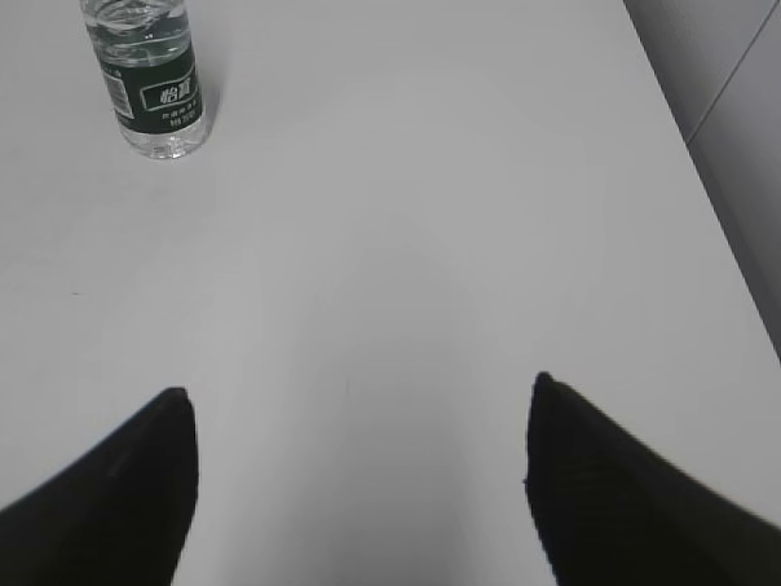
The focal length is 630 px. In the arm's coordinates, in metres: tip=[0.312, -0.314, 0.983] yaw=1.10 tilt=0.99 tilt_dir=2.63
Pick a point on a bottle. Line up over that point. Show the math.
Bottle: at (141, 39)
Where the gripper would land: (325, 583)
Gap right in the picture ≈ -0.117 m
Gap up in the picture ≈ 0.283 m
Picture right, in the arm's axes = (cos(yaw), sin(yaw)) = (cos(1.10), sin(1.10)) = (0.454, 0.891)
Picture up, in the arm's axes = (-sin(yaw), cos(yaw)) = (-0.891, 0.454)
Move = gap right × picture right + gap up × picture up = -0.117 × (0.454, 0.891) + 0.283 × (-0.891, 0.454) = (-0.305, 0.024) m
Goal = tip + move = (0.312, -0.314) + (-0.305, 0.024) = (0.007, -0.290) m
Distance to move = √((-0.305)² + 0.024²) = 0.306 m
Lined up before moving (within 0.02 m)? 0.306 ≥ 0.02, so no
